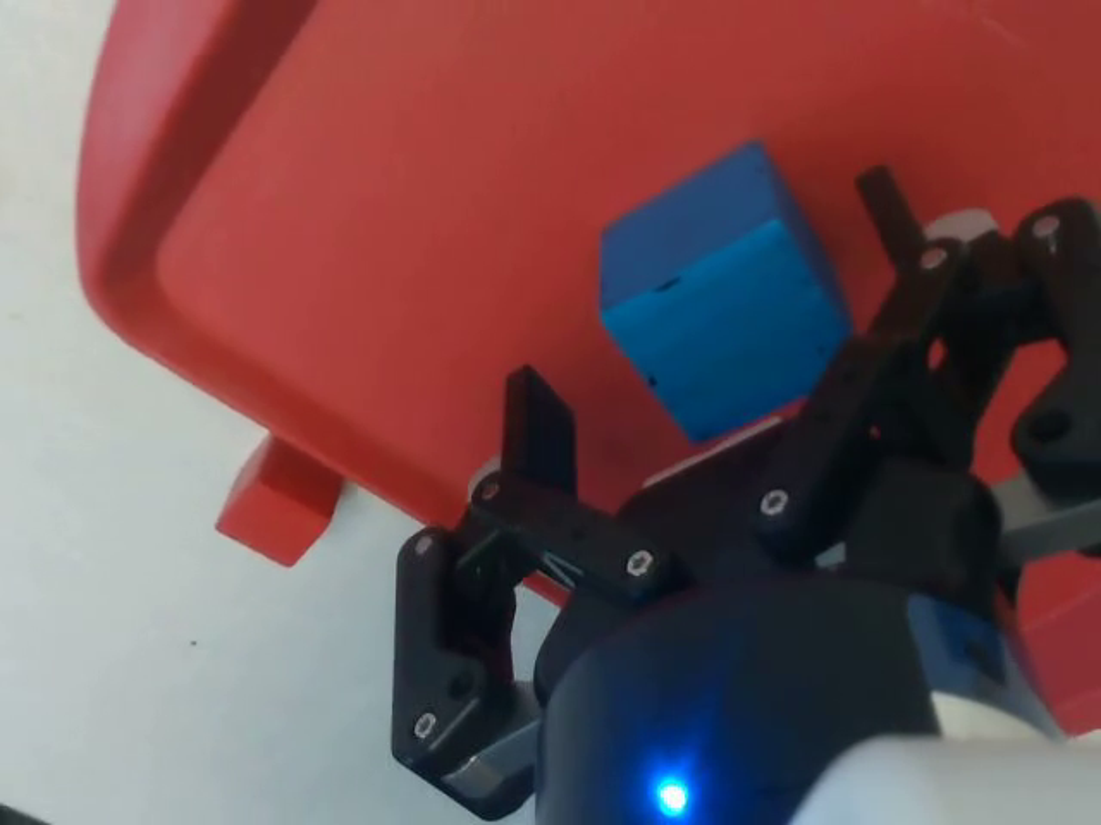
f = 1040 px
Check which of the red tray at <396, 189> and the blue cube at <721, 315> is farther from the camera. My answer is the red tray.
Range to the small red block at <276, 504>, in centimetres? 32.9 centimetres from the camera.
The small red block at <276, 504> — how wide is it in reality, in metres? Probably around 0.034 metres.
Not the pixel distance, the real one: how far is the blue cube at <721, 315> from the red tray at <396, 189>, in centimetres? Just about 10.6 centimetres.
